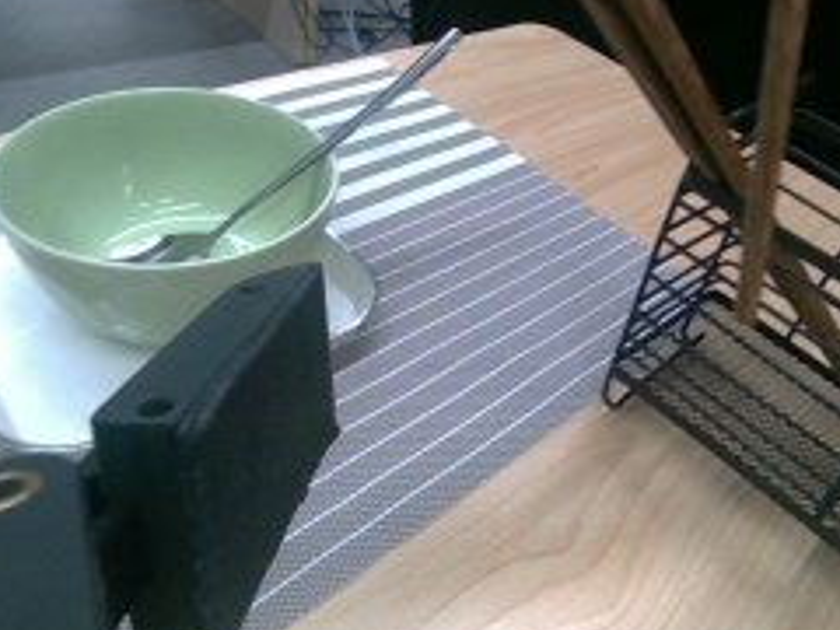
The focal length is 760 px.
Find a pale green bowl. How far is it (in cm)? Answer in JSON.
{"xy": [134, 166], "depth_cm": 32.7}
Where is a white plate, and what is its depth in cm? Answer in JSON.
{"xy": [40, 369], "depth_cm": 28.3}
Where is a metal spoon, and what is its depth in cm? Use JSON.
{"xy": [176, 246], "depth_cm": 30.6}
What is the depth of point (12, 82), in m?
1.409
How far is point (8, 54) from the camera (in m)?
1.481
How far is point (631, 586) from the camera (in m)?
0.269
